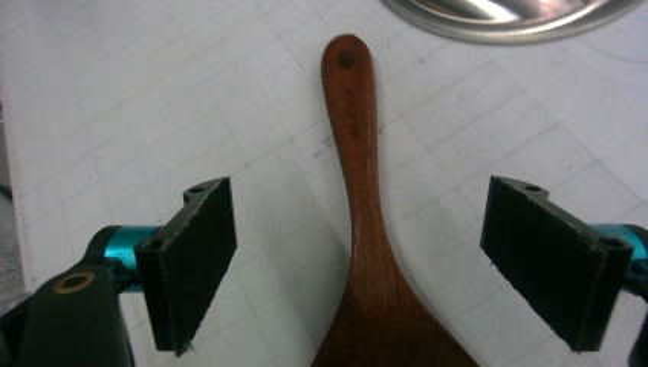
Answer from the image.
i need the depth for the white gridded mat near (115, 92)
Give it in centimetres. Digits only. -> 18.9
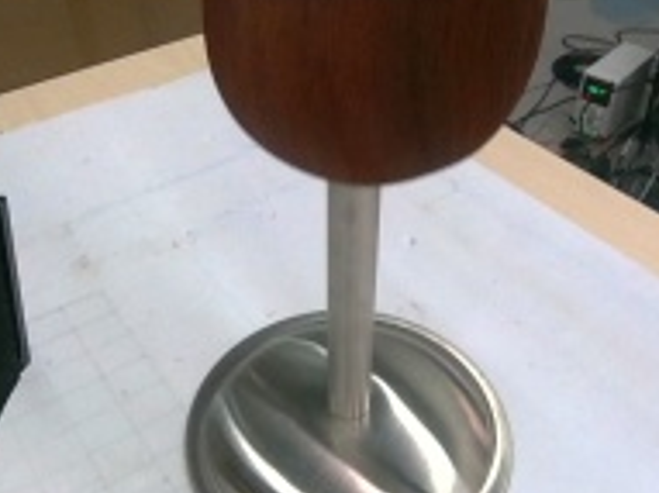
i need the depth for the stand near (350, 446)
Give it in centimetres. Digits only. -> 34.1
